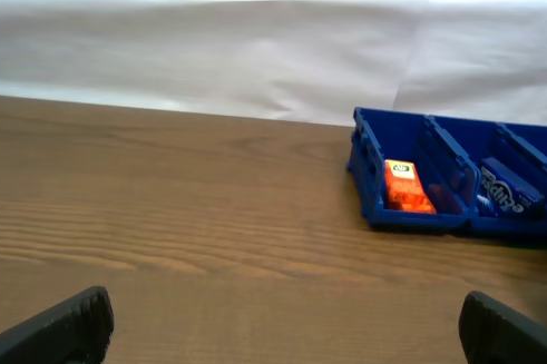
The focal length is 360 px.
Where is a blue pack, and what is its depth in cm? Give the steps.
Location: (515, 198)
Edges: (494, 210), (519, 176)
Span in pixels = √((519 − 494)² + (210 − 176)²) = 42 px
True span ≈ 4.7 cm
Depth = focal length × true span / span in pixels = 360 × 4.7 / 42 = 40.3 cm
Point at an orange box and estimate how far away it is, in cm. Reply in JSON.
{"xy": [409, 199], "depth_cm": 39.0}
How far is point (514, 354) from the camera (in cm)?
7.0
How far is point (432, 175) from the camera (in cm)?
43.5
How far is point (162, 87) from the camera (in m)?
0.591
